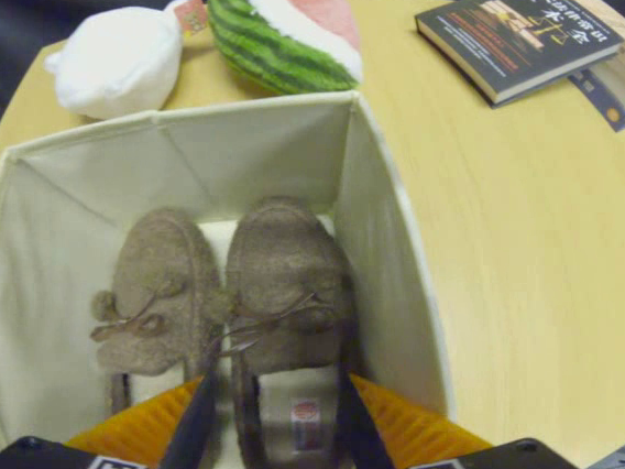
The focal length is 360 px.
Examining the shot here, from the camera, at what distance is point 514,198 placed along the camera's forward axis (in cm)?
31.7

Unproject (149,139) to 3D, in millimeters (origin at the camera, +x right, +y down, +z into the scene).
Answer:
(-83, -56, 162)

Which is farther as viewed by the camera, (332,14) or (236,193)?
(332,14)

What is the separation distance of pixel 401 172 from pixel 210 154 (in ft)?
0.665

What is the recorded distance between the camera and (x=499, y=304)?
277 mm

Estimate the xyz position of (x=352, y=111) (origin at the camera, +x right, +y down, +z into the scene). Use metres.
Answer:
(0.019, -0.065, 0.155)

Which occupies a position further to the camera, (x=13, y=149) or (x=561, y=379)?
(x=561, y=379)

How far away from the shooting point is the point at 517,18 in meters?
0.320

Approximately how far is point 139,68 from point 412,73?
31.1cm

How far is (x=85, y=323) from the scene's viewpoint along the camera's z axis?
0.198 meters

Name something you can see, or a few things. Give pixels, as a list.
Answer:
- open storage box [391, 265]

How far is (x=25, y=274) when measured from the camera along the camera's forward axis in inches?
6.00

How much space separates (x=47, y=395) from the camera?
14.2cm

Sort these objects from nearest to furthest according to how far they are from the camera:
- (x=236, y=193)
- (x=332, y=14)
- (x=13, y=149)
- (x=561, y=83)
(x=13, y=149) → (x=236, y=193) → (x=332, y=14) → (x=561, y=83)

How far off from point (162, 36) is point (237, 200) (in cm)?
22.4

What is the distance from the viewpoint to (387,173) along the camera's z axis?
0.131 m

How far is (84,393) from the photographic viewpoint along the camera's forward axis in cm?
17.7

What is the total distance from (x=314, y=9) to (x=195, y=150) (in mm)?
207
